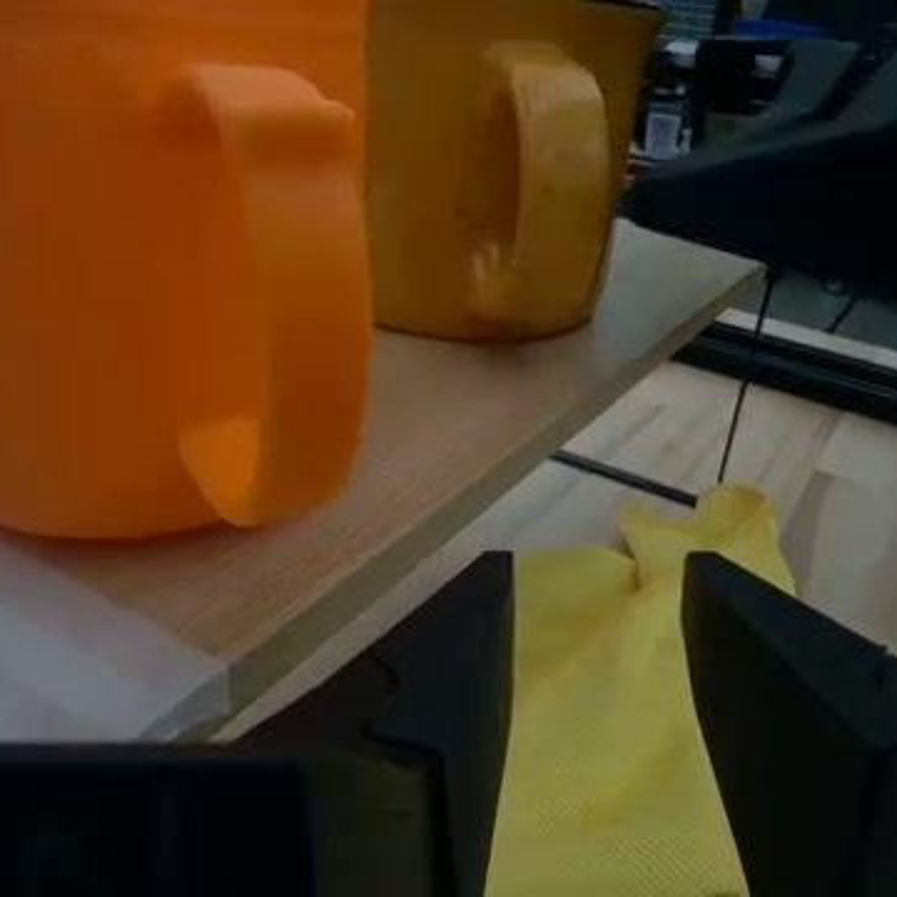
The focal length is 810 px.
The orange mug @ (78, 160) and the yellow cloth @ (611, 813): which one is closer to the gripper's fingertips? The orange mug.
To get the yellow cloth @ (611, 813) to the amber mug @ (504, 75), which way does it have to go in the frame: down or up? Up.
The amber mug @ (504, 75) is the goal; which way does the orange mug @ (78, 160) move relative to the camera: farther or closer? Farther.
In the wrist camera image, does the amber mug @ (504, 75) need to be moved right or left to be at the orange mug @ (78, 160)? Left.
